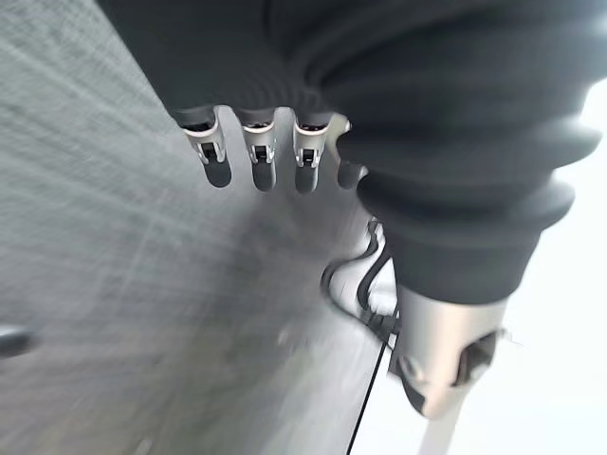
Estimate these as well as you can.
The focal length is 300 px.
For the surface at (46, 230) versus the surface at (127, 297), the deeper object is the surface at (127, 297).
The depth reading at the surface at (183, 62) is seven centimetres.
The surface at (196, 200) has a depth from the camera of seventy-five centimetres.
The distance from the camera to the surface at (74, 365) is sixty-four centimetres.
